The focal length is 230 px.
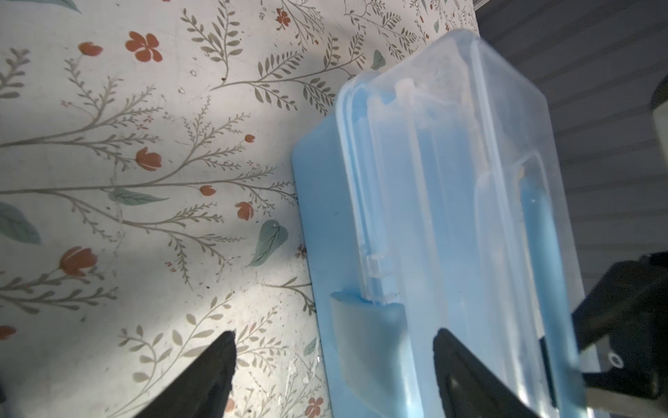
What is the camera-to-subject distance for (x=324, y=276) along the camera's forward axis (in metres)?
0.16

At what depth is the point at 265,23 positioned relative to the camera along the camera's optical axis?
0.18 meters

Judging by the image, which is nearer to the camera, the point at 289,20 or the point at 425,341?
the point at 425,341

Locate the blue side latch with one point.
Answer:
(364, 326)

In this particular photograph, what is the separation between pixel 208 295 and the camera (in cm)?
13.5

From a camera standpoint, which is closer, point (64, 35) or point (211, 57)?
point (64, 35)

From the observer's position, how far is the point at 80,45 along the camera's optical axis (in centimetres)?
11.5

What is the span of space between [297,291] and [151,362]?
0.280 ft

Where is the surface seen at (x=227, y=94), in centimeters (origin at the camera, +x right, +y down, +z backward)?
(-7.1, -7.2, -15.6)

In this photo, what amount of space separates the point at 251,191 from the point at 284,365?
111 mm

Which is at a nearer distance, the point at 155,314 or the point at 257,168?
the point at 155,314

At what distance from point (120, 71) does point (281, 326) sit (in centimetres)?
16.6

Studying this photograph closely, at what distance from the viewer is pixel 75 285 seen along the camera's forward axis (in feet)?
0.34

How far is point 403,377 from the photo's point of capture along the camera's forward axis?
0.360 ft

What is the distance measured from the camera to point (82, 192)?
0.11 m

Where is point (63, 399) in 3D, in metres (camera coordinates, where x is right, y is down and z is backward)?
(-0.114, 0.074, -0.098)

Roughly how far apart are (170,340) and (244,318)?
38 mm

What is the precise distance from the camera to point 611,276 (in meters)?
0.11
